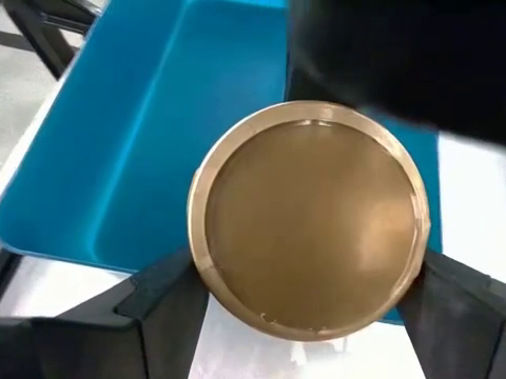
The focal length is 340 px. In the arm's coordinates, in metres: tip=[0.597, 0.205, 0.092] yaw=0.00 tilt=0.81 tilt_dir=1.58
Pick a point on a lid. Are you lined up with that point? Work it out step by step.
Lid: pixel (309, 222)
Where the gripper would land if lowered straight down: (302, 252)
Offset right in the image ≈ 0.000 m
Offset up in the image ≈ 0.000 m
Image right, in the arm's axes = (cos(yaw), sin(yaw)) = (cos(0.00), sin(0.00)) = (1.000, 0.000)
Image up, in the arm's axes = (-sin(yaw), cos(yaw)) = (0.000, 1.000)
Move = offset right × image right + offset up × image up = 0.000 × (1.000, 0.000) + 0.000 × (0.000, 1.000) = (0.000, 0.000) m
New position = tip + move = (0.597, 0.205) + (0.000, 0.000) = (0.597, 0.205) m
Distance to move = √(0.000² + 0.000²) = 0.000 m
Lined up (within 0.02 m)? 0.000 < 0.02, so yes
